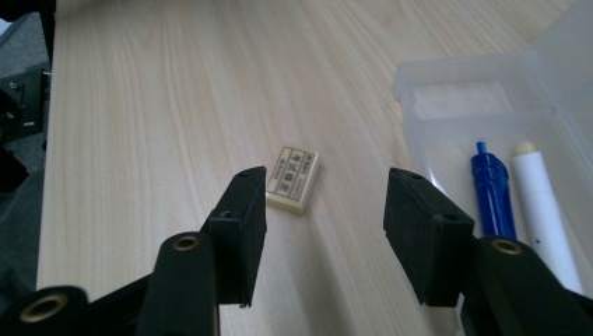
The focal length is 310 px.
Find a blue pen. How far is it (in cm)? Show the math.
Pixel: (491, 189)
Edges: (475, 193), (508, 188)
Apparent span = √((508 − 475)² + (193 − 188)²) = 33 px
Physical span ≈ 1.6 cm
Distance = focal length × physical span ÷ apparent span = 310 × 1.6 ÷ 33 = 15.0 cm
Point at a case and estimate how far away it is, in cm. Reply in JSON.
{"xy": [462, 105], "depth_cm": 18.3}
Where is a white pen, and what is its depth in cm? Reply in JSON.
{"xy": [541, 203], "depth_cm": 14.0}
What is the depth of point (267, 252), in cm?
15.0
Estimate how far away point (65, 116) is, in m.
0.197
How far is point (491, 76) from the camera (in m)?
0.188
